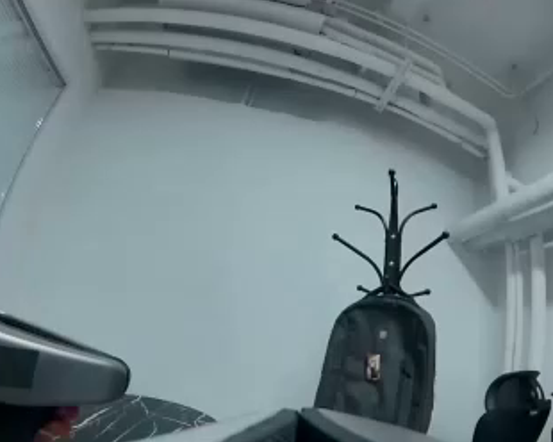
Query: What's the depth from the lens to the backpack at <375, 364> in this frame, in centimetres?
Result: roughly 61.2 centimetres
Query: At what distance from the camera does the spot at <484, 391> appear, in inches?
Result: roughly 52.6 inches
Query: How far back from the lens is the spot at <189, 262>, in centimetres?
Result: roughly 142.0 centimetres
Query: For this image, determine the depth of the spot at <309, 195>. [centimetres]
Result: roughly 166.8 centimetres
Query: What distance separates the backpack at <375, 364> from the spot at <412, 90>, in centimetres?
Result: roughly 185.6 centimetres
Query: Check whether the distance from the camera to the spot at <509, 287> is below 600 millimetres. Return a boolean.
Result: false
